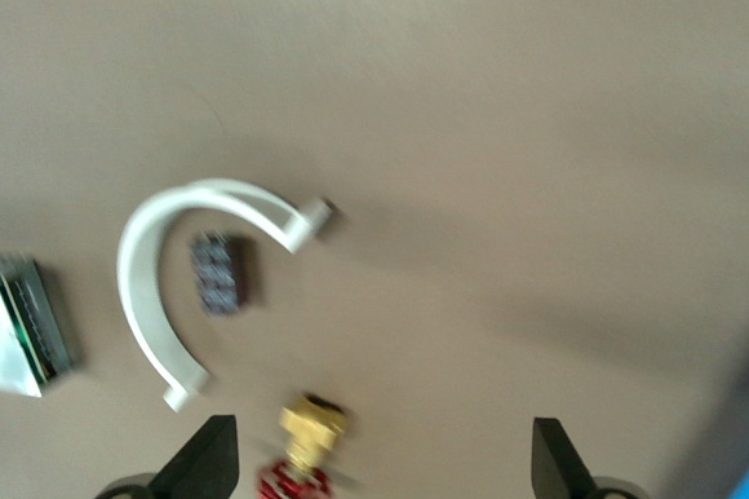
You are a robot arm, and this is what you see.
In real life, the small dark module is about 1.9 in long.
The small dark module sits 11.9 in from the camera.
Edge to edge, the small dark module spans 1.1 in.
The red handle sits 13.3 in from the camera.
